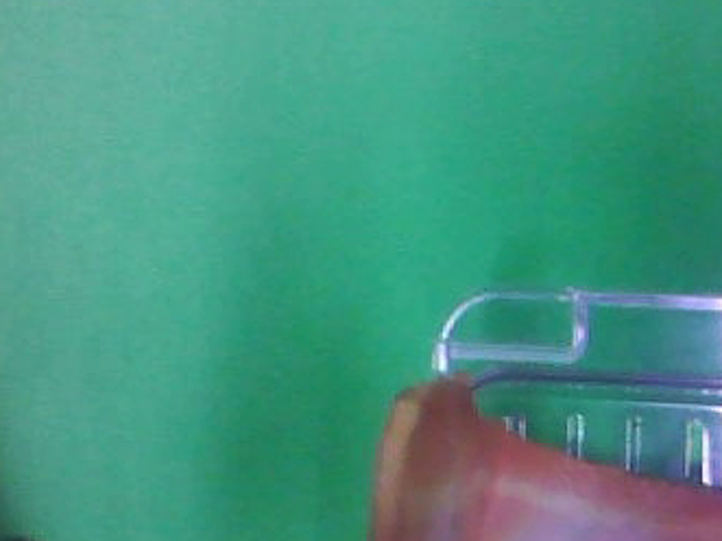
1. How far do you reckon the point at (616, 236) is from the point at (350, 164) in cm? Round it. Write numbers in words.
five centimetres
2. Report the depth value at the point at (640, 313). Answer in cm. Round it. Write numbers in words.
twenty centimetres
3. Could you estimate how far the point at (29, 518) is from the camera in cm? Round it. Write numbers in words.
twenty centimetres
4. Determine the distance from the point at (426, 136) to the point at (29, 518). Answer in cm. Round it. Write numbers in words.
ten centimetres
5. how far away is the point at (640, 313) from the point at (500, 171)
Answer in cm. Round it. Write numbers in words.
four centimetres
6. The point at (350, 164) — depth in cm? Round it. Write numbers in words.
twenty centimetres
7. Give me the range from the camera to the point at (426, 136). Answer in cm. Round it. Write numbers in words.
twenty centimetres
